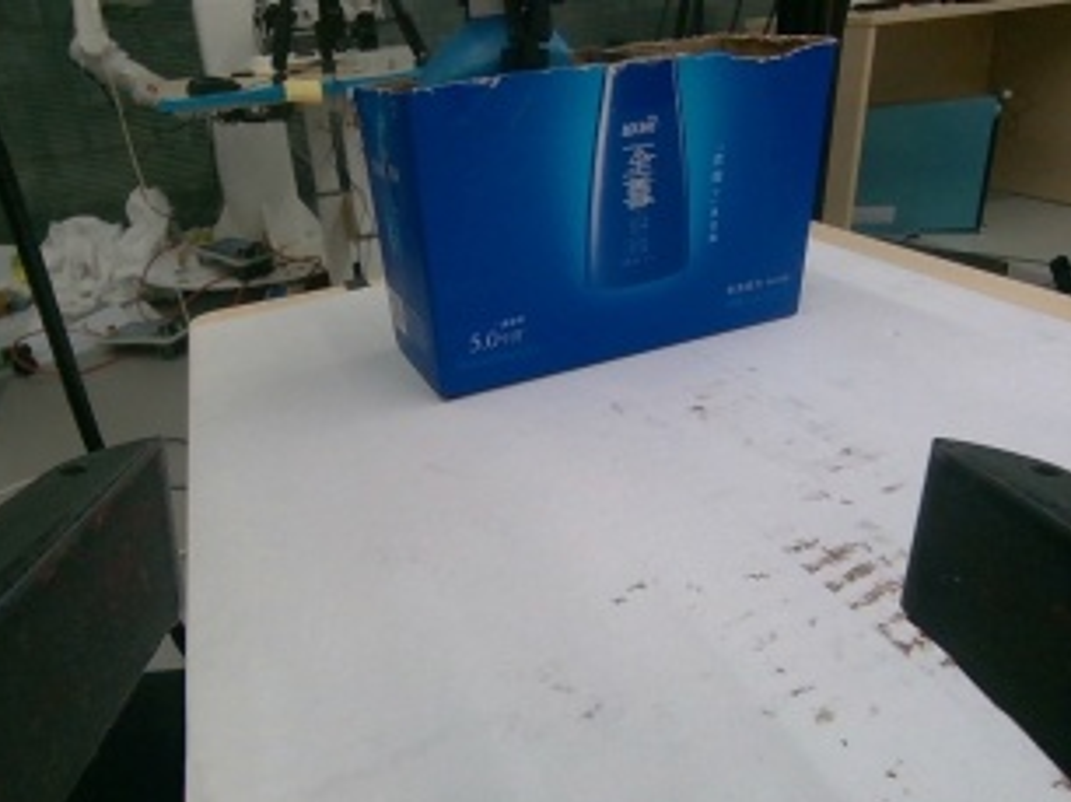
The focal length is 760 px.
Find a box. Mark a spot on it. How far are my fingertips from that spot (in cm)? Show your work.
Where the fingertips would meet: at (528, 463), depth ≈ 11.2 cm
Box: at (596, 183), depth ≈ 40.5 cm
Forward = object depth − fingertip depth = 40.5 − 11.2 = 29.3 cm
Right of the fingertips ≈ 6.0 cm
Down from the fingertips ≈ -13.2 cm
Total distance = √(forward² + right² + down²) = √(29.3² + 6.0² + (-13.2)²) = 32.7 cm
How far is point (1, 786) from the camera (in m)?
0.06
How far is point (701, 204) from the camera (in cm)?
43.2
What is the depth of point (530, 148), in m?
0.39
